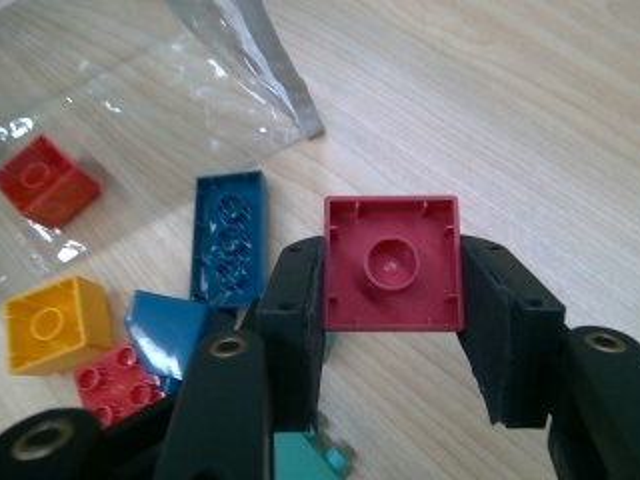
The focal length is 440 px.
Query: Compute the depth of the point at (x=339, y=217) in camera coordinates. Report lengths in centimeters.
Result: 11 cm.
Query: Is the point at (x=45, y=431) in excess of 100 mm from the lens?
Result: No.
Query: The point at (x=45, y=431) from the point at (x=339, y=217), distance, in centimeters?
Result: 7 cm.
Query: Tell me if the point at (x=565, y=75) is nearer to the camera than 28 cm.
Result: Yes.
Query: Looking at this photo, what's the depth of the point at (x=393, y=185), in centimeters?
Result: 21 cm.
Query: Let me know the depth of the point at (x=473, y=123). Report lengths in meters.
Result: 0.21 m.
